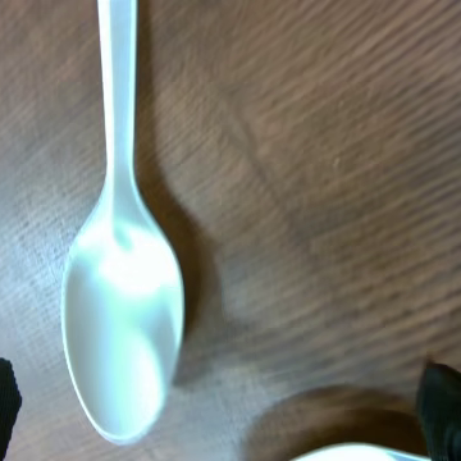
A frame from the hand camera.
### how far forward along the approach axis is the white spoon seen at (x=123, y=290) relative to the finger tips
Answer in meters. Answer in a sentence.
Ignoring sideways offset, the white spoon seen at (x=123, y=290) is ahead of the fingertips along the gripper's pointing direction by 0.020 m.

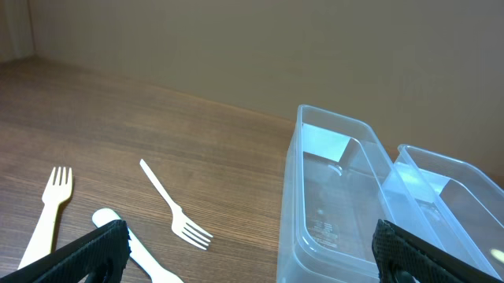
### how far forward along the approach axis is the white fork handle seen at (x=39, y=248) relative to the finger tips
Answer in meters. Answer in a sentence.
Ignoring sideways offset, the white fork handle seen at (x=39, y=248) is ahead of the fingertips along the gripper's pointing direction by 0.093 m.

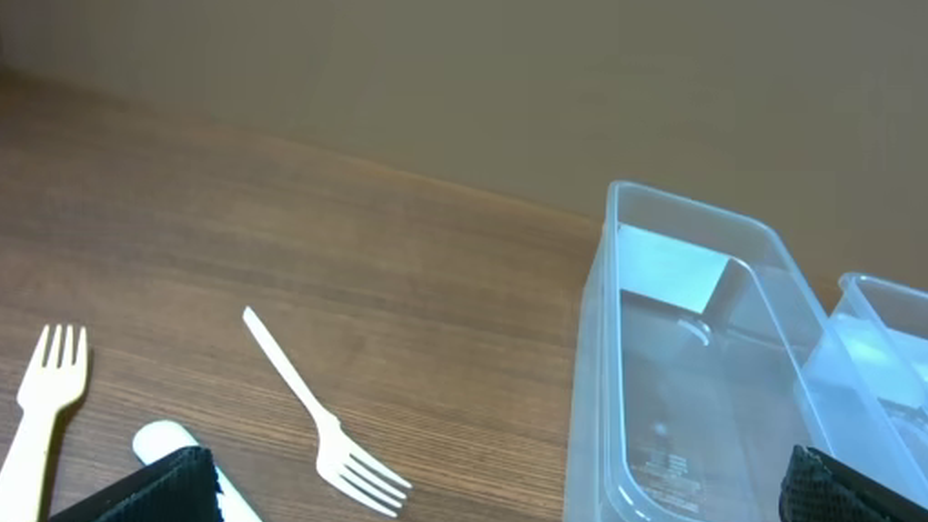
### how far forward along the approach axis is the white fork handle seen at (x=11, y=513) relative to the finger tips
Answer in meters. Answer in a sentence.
Ignoring sideways offset, the white fork handle seen at (x=11, y=513) is ahead of the fingertips along the gripper's pointing direction by 0.092 m.

